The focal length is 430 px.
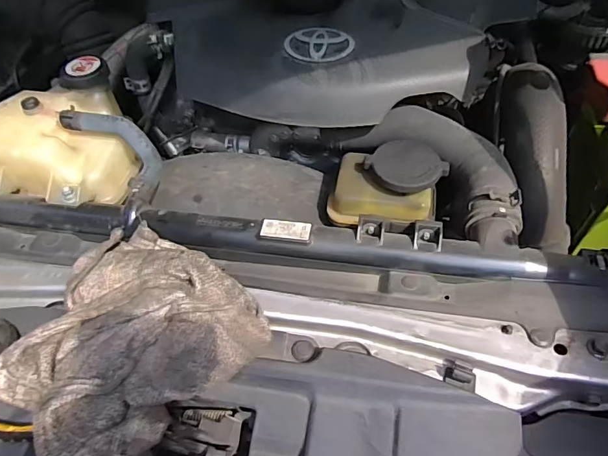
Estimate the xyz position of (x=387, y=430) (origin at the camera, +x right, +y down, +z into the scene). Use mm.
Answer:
(62, 149, 302)

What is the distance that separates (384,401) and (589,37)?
623 mm

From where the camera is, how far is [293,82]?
475 mm

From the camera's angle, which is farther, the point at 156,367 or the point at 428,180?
the point at 428,180

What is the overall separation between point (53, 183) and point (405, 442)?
417 millimetres

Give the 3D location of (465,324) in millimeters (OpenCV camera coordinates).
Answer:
(131, 79, 340)

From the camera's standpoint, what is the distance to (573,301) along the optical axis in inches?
13.61

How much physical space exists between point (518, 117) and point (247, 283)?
0.338m

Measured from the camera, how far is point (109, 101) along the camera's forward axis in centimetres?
52.0

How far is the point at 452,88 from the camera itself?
0.471 metres

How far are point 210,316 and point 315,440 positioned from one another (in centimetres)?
12.2

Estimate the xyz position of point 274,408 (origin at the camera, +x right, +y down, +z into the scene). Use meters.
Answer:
(-0.022, 0.141, 0.324)

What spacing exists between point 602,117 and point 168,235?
52.4 centimetres

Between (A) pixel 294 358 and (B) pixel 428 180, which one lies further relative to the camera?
(B) pixel 428 180

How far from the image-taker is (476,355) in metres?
0.325

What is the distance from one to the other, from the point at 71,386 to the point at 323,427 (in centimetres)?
18.8

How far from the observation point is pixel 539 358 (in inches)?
12.56

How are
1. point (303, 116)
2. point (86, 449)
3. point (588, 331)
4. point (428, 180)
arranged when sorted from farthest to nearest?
point (303, 116) → point (428, 180) → point (588, 331) → point (86, 449)

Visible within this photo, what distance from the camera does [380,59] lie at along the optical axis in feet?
1.570

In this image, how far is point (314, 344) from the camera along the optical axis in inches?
13.78

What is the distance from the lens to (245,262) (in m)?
0.404

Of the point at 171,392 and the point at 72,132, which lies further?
the point at 72,132

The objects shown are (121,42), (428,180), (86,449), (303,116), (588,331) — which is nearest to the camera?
(86,449)
